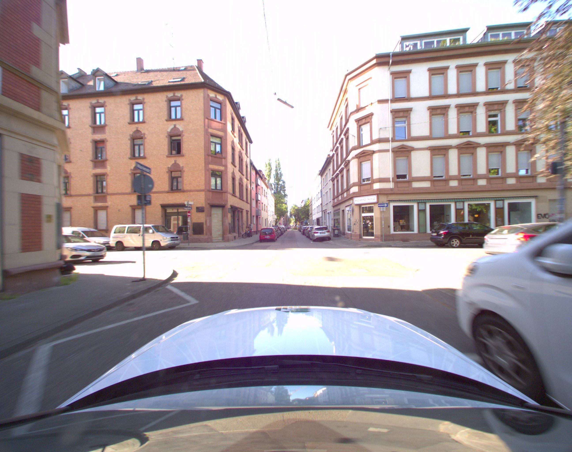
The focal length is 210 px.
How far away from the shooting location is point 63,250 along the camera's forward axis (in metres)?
5.84

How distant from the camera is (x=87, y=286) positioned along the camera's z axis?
5638 millimetres

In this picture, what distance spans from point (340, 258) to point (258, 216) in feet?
103

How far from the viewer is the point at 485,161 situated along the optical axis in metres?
16.9

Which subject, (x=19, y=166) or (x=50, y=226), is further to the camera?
(x=50, y=226)

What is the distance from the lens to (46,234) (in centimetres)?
544

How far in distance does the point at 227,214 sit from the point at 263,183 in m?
27.6

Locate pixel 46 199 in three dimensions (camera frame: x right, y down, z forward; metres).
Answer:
(-6.21, -0.64, 5.46)

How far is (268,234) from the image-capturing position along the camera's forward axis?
21617mm

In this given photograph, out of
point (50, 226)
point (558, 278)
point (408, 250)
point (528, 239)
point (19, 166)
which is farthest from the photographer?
point (408, 250)

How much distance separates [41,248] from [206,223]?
1421 centimetres

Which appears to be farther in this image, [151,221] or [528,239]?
[151,221]

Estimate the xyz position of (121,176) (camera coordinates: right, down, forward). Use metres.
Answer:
(-16.06, -4.58, 20.37)

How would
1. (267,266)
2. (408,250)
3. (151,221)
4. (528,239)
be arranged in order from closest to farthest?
(528,239) → (267,266) → (408,250) → (151,221)

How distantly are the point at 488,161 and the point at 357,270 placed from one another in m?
17.7

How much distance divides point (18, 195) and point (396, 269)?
33.8 feet

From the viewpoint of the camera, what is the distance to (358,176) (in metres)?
19.0

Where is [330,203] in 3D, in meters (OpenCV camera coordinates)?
(6.00, -3.17, 31.76)

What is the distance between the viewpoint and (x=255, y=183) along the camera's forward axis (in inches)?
1451

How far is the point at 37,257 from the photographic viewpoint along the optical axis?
17.1 feet

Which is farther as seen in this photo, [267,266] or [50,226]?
[267,266]

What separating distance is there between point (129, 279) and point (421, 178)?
64.5 ft

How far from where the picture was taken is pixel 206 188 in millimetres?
19472
